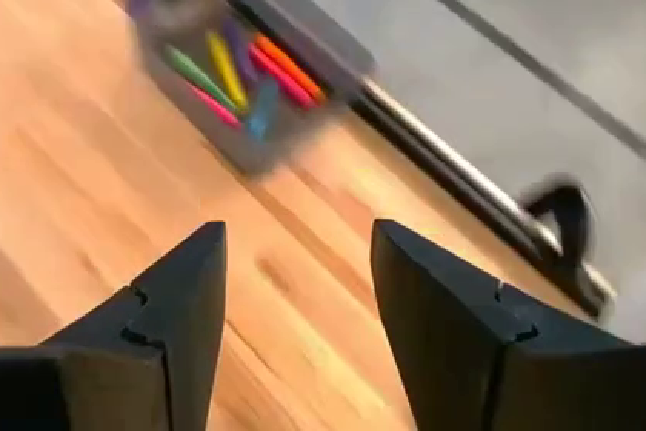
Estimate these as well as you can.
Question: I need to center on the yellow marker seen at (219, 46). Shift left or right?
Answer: left

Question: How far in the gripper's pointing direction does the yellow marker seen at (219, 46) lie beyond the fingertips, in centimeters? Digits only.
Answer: 40.8

